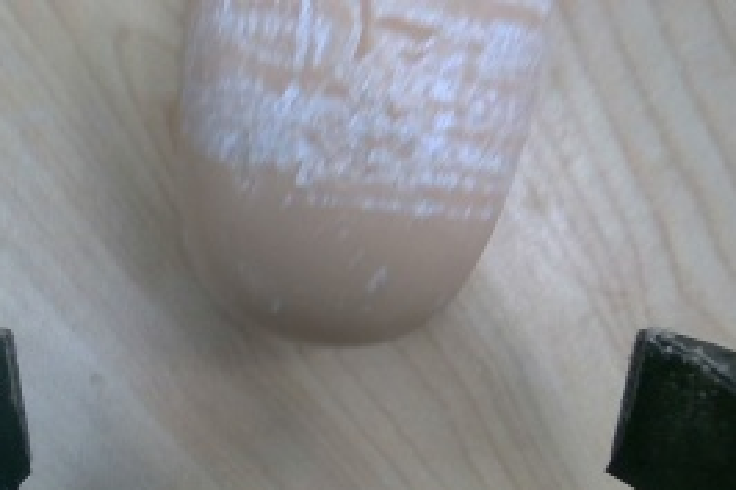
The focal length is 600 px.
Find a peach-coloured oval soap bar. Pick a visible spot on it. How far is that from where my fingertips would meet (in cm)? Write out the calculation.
Where the fingertips would meet: at (334, 366), depth ≈ 11.2 cm
Peach-coloured oval soap bar: at (358, 98), depth ≈ 9.0 cm
Forward = object depth − fingertip depth = 9.0 − 11.2 = -2.2 cm
Right of the fingertips ≈ 0.2 cm
Down from the fingertips ≈ -4.1 cm
Straight-line distance = √(forward² + right² + down²) = √((-2.2)² + 0.2² + (-4.1)²) = 4.7 cm
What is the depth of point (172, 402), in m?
0.134
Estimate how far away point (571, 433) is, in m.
0.140
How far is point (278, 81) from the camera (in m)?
0.089
